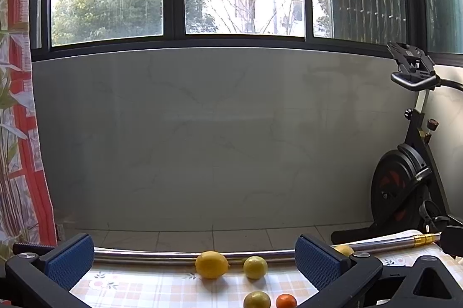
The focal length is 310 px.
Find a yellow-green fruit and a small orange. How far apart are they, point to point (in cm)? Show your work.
Yellow-green fruit: at (211, 263), depth ≈ 57.4 cm
Small orange: at (286, 301), depth ≈ 47.5 cm
Gap in the image plane ≈ 12.8 cm
Depth gap = 57.4 - 47.5 = 9.9 cm
Total distance = √(gap in the image plane² + depth gap²) = √(12.8² + 9.9²) = 16.2 cm
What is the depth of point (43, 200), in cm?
101.9
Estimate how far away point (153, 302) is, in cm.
52.5
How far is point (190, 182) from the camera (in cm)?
164.7
